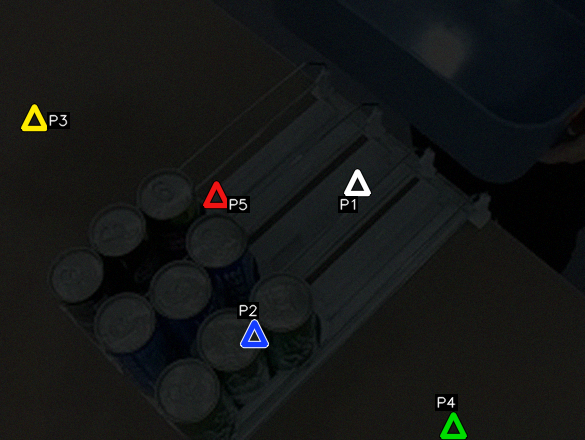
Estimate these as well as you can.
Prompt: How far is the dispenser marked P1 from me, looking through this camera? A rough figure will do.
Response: 85 cm.

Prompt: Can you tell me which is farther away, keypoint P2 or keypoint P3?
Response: Keypoint P3.

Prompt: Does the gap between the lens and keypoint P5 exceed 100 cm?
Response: No.

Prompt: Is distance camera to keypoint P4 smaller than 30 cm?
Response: No.

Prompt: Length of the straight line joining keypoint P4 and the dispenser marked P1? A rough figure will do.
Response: 27 cm.

